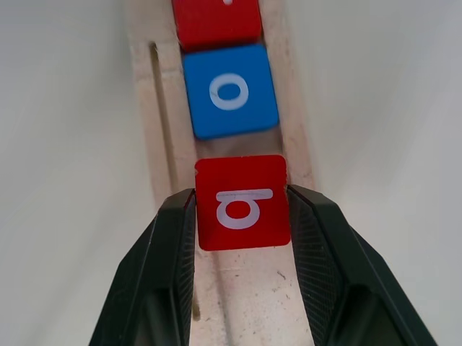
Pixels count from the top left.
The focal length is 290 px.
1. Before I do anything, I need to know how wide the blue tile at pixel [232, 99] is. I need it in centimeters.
3.1 cm
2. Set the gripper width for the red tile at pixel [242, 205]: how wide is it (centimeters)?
About 3.0 cm across.
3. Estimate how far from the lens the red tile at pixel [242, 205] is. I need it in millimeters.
Approximately 96 mm.
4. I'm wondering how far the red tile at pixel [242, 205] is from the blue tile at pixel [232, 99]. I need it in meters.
Just about 0.040 m.
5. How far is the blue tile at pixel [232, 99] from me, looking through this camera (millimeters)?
Roughly 106 mm.
